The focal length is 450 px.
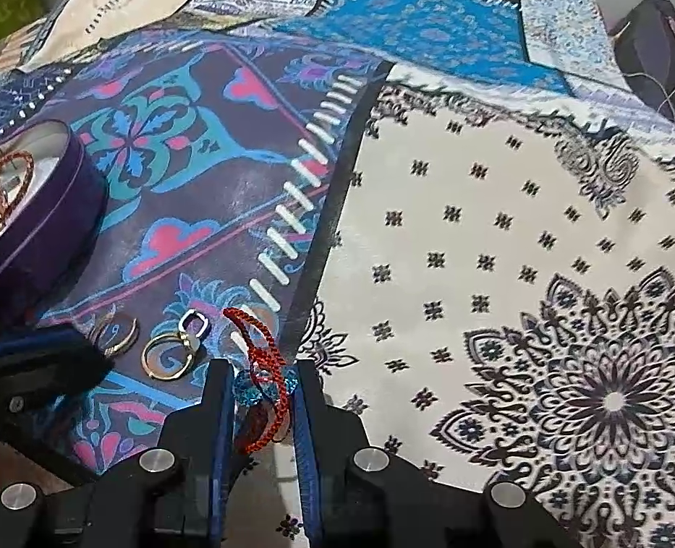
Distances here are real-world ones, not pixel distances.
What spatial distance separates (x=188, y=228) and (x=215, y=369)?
0.252 feet

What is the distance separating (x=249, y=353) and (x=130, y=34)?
0.925 feet

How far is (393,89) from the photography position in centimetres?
20.0

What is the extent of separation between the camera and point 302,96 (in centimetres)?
19.9

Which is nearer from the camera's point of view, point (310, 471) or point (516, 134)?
point (310, 471)

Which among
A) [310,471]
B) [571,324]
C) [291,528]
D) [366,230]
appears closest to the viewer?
[310,471]

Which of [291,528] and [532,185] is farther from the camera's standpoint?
[532,185]

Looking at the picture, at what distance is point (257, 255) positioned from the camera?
16.3 cm

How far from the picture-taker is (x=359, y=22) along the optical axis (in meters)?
0.40

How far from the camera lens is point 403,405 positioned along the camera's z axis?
0.13 meters

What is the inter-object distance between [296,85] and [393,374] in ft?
0.48

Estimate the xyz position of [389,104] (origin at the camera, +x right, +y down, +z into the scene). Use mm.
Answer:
(25, -74, 188)

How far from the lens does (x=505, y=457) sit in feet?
0.35

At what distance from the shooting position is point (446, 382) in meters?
0.13

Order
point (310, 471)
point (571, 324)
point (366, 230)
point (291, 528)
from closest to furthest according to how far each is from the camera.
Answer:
point (310, 471)
point (291, 528)
point (571, 324)
point (366, 230)

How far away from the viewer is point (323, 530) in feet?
0.22

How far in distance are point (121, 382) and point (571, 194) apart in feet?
0.62

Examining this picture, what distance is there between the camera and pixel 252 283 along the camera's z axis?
16.0 centimetres

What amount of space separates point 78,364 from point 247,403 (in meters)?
0.06

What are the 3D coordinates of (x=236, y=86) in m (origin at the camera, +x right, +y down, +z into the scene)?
(-0.047, -0.093, 0.202)

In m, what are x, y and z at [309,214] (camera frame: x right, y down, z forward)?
(-0.011, -0.023, 0.168)

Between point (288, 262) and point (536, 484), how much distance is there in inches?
4.41
